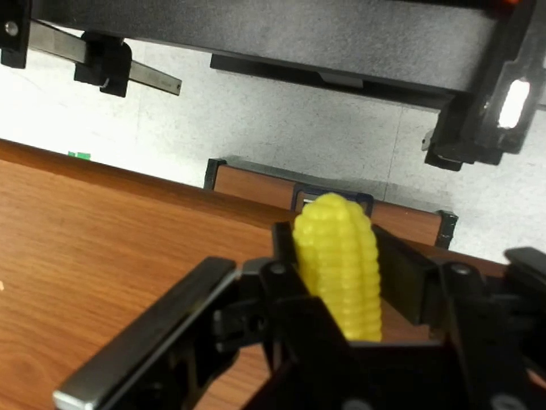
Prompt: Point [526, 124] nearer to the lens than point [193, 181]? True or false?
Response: True

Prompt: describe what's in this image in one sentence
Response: A black gripper holds a yellow toy corn cob above a brown wood-grain surface, with a pale floor and some black equipment beyond it.

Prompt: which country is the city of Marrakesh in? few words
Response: Marrakesh is in Morocco

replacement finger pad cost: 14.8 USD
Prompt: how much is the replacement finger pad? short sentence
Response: The replacement finger pad costs 14.8 USD.

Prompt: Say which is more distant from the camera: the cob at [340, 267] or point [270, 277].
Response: cob at [340, 267]

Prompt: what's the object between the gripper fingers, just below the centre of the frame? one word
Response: Corn

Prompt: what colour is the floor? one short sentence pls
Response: The floor is a light grey or off-white.

